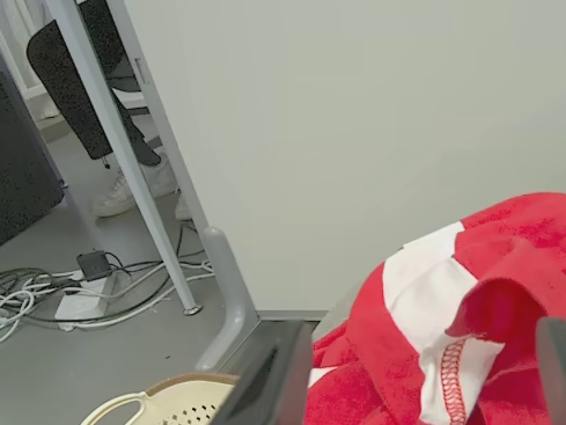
1. Estimate how far from the lens the garment at column 495, row 397 is. [cm] Roughly is fine.
17 centimeters.
2. Estimate how far from the lens the spot at column 309, row 78 is. [cm] Roughly is fine.
78 centimeters.
3. Estimate how far from the lens the spot at column 64, row 190 is. [cm] Roughly is fine.
228 centimeters.
